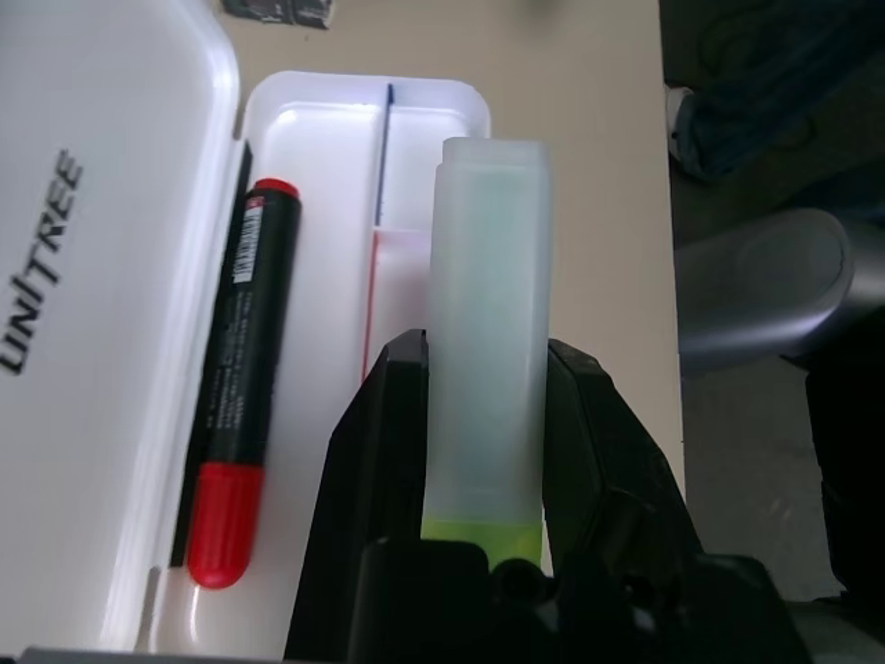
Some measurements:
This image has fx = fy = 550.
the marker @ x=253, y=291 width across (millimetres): 21
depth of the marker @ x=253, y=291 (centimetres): 17.1
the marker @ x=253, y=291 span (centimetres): 12.6
